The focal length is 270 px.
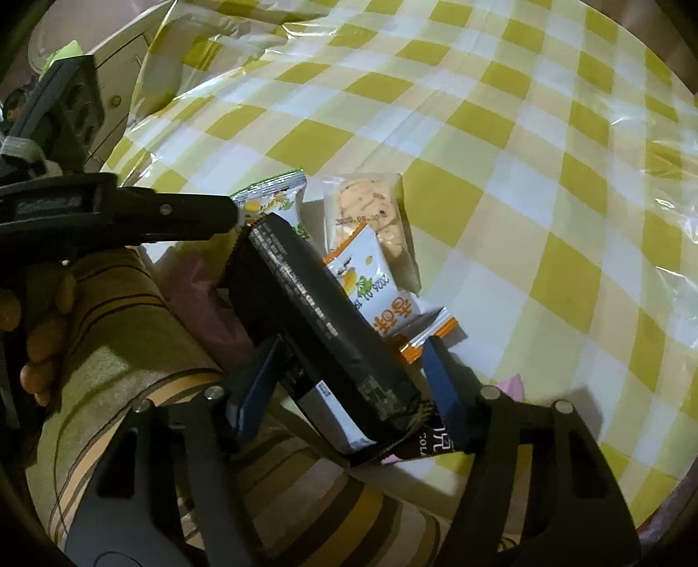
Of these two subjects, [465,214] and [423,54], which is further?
[423,54]

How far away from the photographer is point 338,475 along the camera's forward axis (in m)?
0.095

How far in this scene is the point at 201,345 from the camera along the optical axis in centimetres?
13.3

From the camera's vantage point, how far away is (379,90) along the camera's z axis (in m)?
0.228

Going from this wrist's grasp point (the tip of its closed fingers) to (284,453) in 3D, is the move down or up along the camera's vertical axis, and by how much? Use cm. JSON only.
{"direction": "down", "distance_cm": 4.1}

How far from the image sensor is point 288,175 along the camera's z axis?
6.38 inches

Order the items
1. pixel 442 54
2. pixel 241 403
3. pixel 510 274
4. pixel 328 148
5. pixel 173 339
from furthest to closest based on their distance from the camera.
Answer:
1. pixel 442 54
2. pixel 328 148
3. pixel 510 274
4. pixel 173 339
5. pixel 241 403

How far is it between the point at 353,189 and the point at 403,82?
0.174 m

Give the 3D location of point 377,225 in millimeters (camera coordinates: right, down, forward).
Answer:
(14, -27, 150)

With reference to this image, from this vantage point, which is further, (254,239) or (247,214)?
(247,214)

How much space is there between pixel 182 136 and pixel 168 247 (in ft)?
0.546

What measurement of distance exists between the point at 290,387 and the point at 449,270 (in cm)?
10.8

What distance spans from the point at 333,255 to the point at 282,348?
0.174ft

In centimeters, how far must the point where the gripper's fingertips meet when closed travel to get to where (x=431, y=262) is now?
6.6

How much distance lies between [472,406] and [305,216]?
0.487ft

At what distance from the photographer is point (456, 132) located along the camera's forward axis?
0.194m

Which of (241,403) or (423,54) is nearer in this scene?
(241,403)

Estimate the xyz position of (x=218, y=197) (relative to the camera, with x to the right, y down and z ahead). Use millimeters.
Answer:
(-68, -38, 120)

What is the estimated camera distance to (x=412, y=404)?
0.094 m

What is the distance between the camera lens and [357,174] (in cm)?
17.0

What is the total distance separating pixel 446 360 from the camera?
0.311ft

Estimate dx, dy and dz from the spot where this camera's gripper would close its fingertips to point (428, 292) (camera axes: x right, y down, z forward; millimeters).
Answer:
(41, -25, 18)

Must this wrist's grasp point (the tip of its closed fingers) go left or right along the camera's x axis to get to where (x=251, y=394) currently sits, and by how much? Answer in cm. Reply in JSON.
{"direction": "left", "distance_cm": 3.4}

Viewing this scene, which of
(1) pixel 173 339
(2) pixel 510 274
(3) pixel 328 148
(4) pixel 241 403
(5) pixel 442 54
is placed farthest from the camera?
(5) pixel 442 54

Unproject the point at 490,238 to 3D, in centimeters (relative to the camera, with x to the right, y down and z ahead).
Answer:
(8.8, -2.2, 15.5)

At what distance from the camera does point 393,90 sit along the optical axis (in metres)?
0.227

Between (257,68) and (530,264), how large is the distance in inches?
16.44
